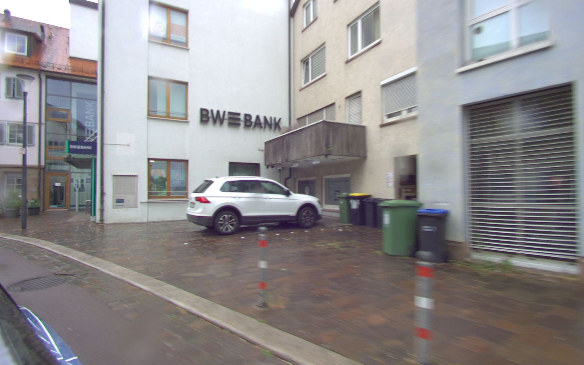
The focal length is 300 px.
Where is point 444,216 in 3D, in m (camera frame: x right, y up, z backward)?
(2.83, -0.61, -5.46)

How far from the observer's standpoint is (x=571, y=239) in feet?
14.8

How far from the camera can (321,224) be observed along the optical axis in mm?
10419

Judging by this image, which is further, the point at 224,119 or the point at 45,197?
the point at 45,197

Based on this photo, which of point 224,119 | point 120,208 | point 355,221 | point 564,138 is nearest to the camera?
point 564,138

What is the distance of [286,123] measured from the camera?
1539 centimetres

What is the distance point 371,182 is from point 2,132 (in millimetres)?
19983

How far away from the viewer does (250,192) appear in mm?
8839

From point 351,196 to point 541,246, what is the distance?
594 cm

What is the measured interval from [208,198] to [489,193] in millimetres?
6469

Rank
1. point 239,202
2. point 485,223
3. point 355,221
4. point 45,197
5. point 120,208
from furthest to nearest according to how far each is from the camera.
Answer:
point 45,197
point 120,208
point 355,221
point 239,202
point 485,223

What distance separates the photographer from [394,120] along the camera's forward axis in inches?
376

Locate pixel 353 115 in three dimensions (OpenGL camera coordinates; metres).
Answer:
(2.51, 2.45, -11.58)

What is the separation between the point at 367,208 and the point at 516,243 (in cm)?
511

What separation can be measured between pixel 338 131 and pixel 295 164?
2.50 m

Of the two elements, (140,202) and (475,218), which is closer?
(475,218)

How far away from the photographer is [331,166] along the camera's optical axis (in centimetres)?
1257

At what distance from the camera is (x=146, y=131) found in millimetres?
12268

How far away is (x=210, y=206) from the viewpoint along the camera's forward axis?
27.2ft

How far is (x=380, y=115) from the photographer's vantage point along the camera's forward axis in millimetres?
10153

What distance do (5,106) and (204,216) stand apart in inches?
664

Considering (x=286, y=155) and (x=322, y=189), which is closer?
(x=286, y=155)

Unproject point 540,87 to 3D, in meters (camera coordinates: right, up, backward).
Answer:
(3.98, 1.44, -4.77)
